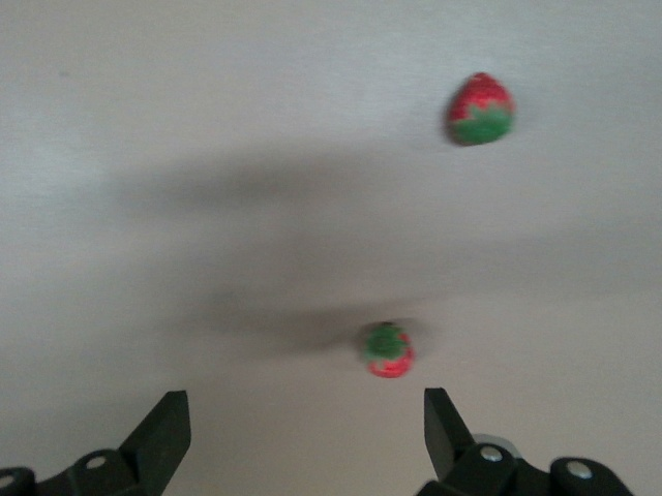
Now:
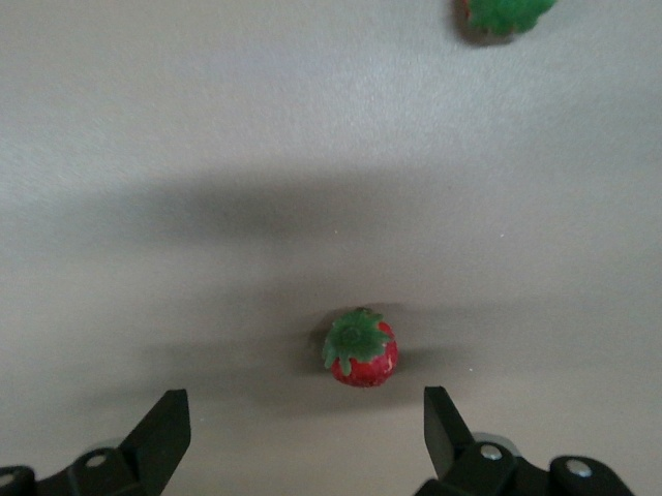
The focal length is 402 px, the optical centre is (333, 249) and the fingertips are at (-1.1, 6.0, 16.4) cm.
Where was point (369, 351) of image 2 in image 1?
[391, 354]
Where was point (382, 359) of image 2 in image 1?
[400, 359]
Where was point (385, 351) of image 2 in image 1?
[403, 354]
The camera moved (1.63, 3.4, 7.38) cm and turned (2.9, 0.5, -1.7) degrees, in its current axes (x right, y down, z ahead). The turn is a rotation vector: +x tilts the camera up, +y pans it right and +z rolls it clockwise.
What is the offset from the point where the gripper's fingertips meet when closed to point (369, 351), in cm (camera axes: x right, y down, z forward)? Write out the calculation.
Same point in image 1: (391, 354)
Lens distortion: small
With the camera's turn undone = (391, 354) rotated by (-2.9, -0.5, 1.7) degrees = (385, 378)
Parallax in y = 378 - 351 = 27 px
Pixels from centre = 378 - 249 = 129 px
Depth = (focal length · move down - pixels from centre · move ahead) / parallax = (402 · 3.4 - 129 · 7.38) / 27 = (1366.8 - 952.02) / 27 = 414.78 / 27 = 15.4 cm
Right of the camera = (x - centre x) · depth / focal length = (369 - 333) · 15.4 / 402 = 1.4 cm
Down from the camera = (y - centre y) · depth / focal length = (351 - 249) · 15.4 / 402 = 3.9 cm
From the fingertips = (right, down, depth) - fingertips = (1.4, 3.9, 15.4) - (-1.1, 6.0, 16.4) = (2.5, -2.1, -1.0) cm
Would the fingertips close on that exact spot? no
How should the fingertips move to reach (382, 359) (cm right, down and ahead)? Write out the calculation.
Same point in image 1: (400, 359)
Lens distortion: small
With the camera's turn undone = (400, 359) rotated by (-2.9, -0.5, 1.7) degrees = (394, 383)
Parallax in y = 383 - 359 = 24 px
Pixels from centre = 383 - 249 = 134 px
Depth = (focal length · move down - pixels from centre · move ahead) / parallax = (402 · 3.4 - 134 · 7.38) / 24 = (1366.8 - 988.92) / 24 = 377.88 / 24 = 15.7 cm
Right of the camera = (x - centre x) · depth / focal length = (382 - 333) · 15.7 / 402 = 1.9 cm
Down from the camera = (y - centre y) · depth / focal length = (359 - 249) · 15.7 / 402 = 4.3 cm
From the fingertips = (right, down, depth) - fingertips = (1.9, 4.3, 15.7) - (-1.1, 6.0, 16.4) = (3.0, -1.7, -0.7) cm
Would the fingertips close on that exact spot? maybe
